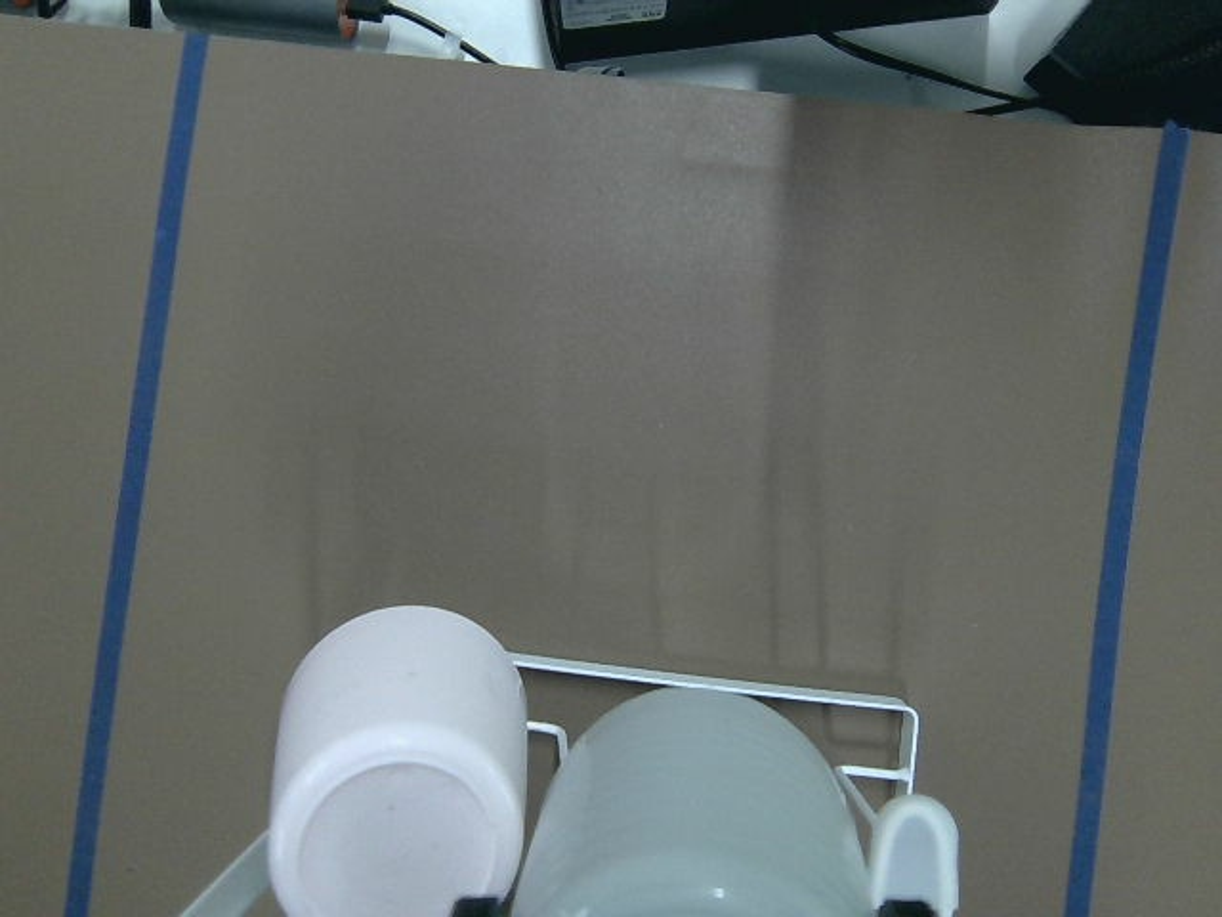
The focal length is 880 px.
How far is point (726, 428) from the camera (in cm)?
35.7
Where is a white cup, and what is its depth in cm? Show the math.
Location: (401, 744)
Edges: (275, 761), (526, 761)
Size in pixels = 526 - 275 = 251 px
Actual size: about 5.9 cm
Distance from the camera = focal length * actual size / size in pixels = 880 * 5.9 / 251 = 20.7 cm
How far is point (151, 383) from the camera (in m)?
0.36
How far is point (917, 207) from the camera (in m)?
0.36
